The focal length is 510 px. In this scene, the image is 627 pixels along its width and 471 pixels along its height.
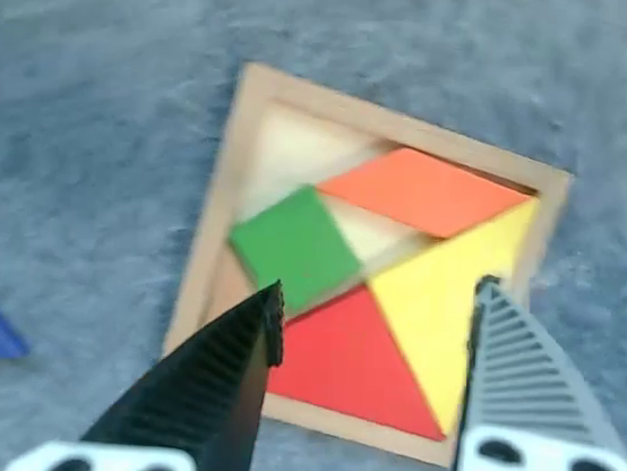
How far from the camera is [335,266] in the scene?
0.596 feet

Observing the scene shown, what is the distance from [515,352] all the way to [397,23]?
0.420 feet

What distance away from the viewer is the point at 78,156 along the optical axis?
0.595ft

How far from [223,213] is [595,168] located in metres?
0.138

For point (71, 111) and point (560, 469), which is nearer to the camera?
point (560, 469)

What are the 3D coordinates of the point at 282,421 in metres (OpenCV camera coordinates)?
(-0.012, 0.072, 0.200)

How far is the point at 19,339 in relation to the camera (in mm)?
189

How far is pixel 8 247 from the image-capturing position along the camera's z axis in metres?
0.185

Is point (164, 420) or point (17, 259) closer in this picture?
point (164, 420)

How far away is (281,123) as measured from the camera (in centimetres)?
18.1

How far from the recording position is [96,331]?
19.1cm

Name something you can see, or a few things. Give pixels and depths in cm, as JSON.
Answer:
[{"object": "wooden tray", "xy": [403, 123], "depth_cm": 17.8}]

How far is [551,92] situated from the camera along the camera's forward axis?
187 millimetres

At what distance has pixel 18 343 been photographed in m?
0.186

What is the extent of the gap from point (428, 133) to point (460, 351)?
0.080 metres

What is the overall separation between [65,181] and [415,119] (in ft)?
0.420

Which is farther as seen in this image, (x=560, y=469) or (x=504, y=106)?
(x=504, y=106)

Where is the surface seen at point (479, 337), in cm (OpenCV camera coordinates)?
(3.3, 2.0, 10.2)
